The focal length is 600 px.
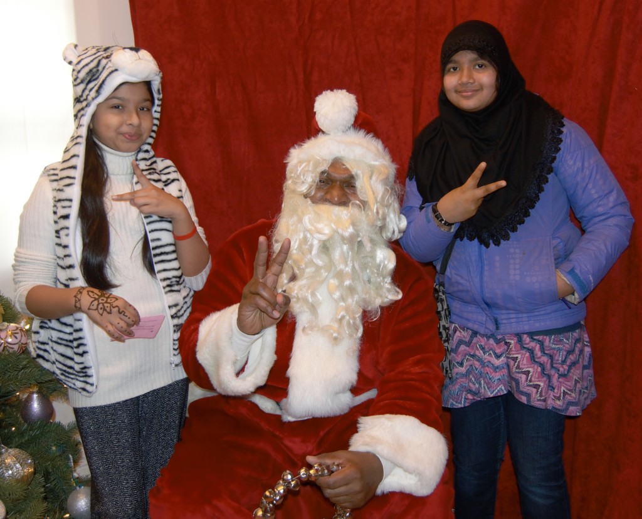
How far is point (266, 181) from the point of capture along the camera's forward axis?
2678 millimetres

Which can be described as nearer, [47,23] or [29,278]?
[29,278]

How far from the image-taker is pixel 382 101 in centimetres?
253

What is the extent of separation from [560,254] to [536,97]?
534mm

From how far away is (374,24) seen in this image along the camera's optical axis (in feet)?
8.17

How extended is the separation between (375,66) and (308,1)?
1.30 ft

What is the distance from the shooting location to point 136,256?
1.98 metres

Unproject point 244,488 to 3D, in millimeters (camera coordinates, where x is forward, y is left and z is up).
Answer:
(1772, 227, -678)

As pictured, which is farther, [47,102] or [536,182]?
[47,102]

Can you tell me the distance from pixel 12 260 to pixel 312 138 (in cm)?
153

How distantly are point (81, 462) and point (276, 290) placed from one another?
1593 millimetres

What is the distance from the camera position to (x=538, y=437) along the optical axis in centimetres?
197

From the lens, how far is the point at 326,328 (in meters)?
1.95

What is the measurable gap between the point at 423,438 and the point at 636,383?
2.97ft

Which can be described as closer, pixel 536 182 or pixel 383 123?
pixel 536 182

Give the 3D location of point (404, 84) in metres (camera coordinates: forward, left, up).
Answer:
(2.49, -0.35, 0.73)

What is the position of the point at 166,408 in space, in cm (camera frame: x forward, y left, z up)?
(208, 54, -52)

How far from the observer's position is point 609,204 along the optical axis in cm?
190

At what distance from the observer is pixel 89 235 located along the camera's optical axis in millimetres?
1891

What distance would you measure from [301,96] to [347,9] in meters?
0.40

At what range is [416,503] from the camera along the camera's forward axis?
1747 millimetres
